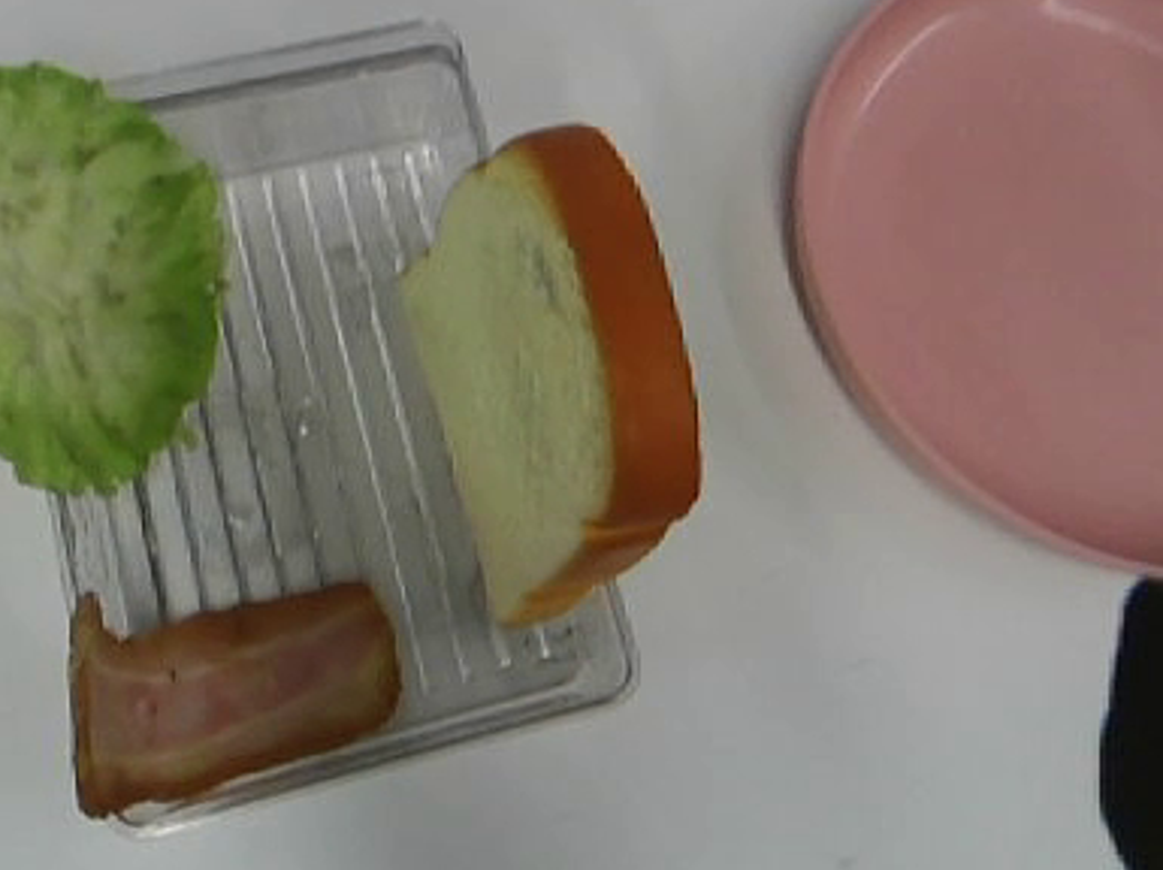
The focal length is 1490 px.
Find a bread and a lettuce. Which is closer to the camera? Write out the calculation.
Bread: at (542, 321), depth ≈ 33.0 cm
Lettuce: at (31, 240), depth ≈ 38.8 cm
Compare the depths: 33.0 < 38.8
Closer to the camera: bread
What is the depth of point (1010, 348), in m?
0.455
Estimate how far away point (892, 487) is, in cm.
44.4
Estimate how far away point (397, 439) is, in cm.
43.3
